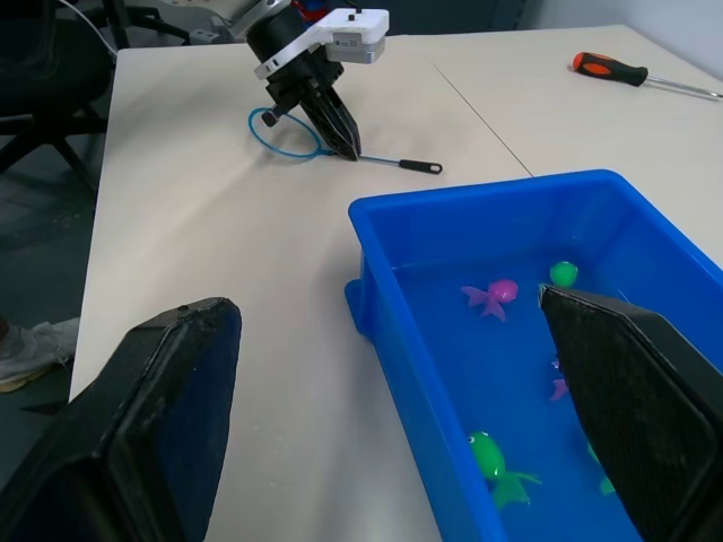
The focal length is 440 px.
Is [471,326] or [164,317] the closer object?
[164,317]

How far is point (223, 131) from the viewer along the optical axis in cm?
42.3

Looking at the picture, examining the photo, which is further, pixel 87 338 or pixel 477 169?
pixel 477 169

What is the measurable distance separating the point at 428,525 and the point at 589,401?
0.543ft

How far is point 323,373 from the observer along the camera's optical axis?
26.3 cm

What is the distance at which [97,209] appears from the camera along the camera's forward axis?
14.01 inches

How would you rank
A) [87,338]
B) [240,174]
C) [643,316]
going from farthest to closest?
1. [240,174]
2. [87,338]
3. [643,316]

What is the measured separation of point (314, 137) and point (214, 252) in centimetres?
16.5

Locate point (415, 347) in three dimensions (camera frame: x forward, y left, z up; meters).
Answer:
(0.194, -0.023, -0.035)

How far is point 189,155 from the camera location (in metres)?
0.398

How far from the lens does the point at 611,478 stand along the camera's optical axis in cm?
7.5

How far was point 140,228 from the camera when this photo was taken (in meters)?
0.339

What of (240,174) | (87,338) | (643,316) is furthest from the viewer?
(240,174)

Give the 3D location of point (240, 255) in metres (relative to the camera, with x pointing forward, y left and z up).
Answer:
(0.321, 0.088, 0.008)

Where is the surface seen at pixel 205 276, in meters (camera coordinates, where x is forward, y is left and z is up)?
(0.308, 0.109, -0.006)

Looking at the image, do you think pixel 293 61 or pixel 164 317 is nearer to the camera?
pixel 164 317

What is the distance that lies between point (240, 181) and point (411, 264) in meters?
0.172

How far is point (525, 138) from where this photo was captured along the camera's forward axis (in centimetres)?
45.8

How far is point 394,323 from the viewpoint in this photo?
0.208m

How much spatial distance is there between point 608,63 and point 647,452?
24.79 inches

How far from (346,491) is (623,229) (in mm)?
237

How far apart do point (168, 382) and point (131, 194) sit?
354mm

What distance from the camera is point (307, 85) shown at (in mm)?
358
